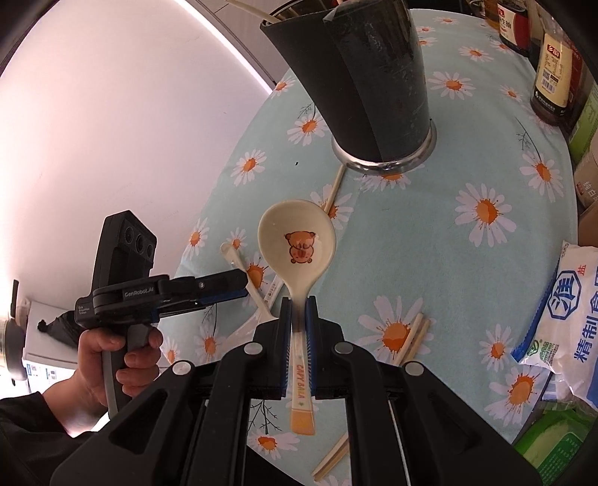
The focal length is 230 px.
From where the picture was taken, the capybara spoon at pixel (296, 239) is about 12 centimeters away.
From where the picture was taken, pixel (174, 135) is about 113 centimeters away.
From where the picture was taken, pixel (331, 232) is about 11 centimeters away.
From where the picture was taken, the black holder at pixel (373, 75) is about 11 centimeters away.
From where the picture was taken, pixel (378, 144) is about 18 centimeters away.
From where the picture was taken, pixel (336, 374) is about 7 centimeters away.
